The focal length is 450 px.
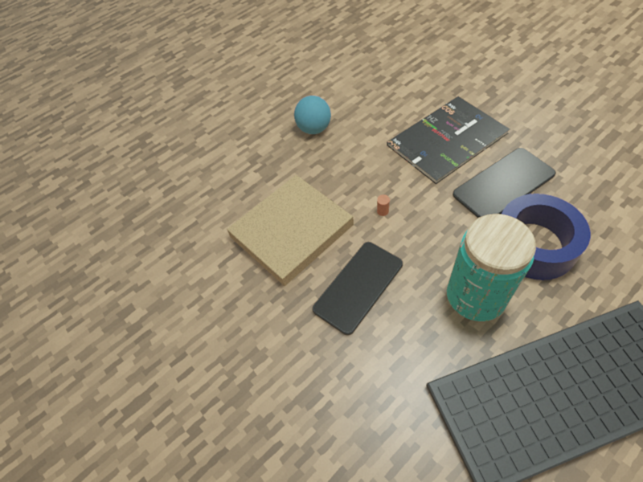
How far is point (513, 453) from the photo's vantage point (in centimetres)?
49.4

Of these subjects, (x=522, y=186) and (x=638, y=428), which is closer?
(x=638, y=428)

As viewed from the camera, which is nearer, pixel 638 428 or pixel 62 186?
pixel 638 428

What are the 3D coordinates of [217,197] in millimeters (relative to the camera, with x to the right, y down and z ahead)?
(-177, -74, 757)

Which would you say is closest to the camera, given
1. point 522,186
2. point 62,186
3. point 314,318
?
point 314,318

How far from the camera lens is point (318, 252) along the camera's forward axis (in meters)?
0.666

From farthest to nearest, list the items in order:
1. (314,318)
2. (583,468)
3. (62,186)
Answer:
(62,186)
(314,318)
(583,468)

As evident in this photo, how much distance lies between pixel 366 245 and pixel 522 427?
0.307 meters

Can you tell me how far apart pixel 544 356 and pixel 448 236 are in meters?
0.211

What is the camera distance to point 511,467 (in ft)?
1.588

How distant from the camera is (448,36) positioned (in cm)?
94.7

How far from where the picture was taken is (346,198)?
0.730m

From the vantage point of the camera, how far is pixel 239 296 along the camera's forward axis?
64.8 centimetres

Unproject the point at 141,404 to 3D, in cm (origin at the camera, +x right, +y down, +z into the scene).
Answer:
(-23.2, 21.1, 57.4)

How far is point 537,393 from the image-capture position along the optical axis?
52.3 centimetres

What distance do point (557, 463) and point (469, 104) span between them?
0.591 metres

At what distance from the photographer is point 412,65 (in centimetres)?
90.5

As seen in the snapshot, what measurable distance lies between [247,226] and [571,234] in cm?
46.3

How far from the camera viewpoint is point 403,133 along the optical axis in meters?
0.786

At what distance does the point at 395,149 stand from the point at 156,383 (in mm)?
525

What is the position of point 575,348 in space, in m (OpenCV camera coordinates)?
(0.314, 0.132, 0.551)

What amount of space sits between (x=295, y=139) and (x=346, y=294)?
334 mm

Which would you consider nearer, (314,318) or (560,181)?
(314,318)
